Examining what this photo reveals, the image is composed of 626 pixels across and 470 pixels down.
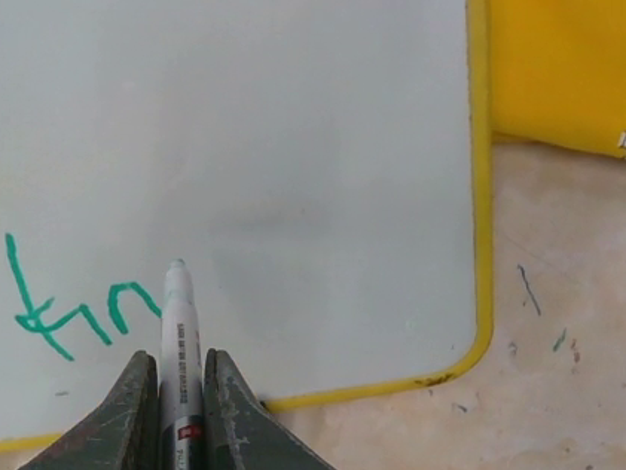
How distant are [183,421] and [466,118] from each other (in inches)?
5.62

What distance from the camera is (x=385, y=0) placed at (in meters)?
0.188

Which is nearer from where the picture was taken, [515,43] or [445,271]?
[445,271]

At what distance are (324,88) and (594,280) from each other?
0.566ft

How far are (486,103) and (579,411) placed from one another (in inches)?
5.90

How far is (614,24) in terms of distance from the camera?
30.4cm

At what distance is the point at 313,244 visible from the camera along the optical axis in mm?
228

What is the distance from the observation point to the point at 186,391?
0.111 metres

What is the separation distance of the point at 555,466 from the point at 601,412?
3.0cm

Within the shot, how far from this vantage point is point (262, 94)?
198mm

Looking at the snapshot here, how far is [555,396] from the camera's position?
0.288 m

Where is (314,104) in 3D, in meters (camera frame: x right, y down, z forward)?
(0.000, -0.039, 0.201)

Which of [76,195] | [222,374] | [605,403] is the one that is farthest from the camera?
[605,403]

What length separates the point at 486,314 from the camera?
25.0 centimetres

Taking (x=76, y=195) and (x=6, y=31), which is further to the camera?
(x=76, y=195)

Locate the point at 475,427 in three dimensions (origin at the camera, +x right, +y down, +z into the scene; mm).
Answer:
(68, 83, 286)

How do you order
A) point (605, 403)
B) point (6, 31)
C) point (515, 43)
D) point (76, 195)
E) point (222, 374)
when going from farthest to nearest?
1. point (515, 43)
2. point (605, 403)
3. point (76, 195)
4. point (6, 31)
5. point (222, 374)

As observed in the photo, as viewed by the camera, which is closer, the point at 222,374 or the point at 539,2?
the point at 222,374

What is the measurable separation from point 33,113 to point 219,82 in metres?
0.059

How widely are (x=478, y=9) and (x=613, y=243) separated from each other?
0.162 m

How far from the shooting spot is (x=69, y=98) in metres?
0.192

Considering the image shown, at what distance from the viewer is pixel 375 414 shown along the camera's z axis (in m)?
0.290

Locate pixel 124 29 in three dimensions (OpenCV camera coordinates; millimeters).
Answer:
(-55, -60, 183)
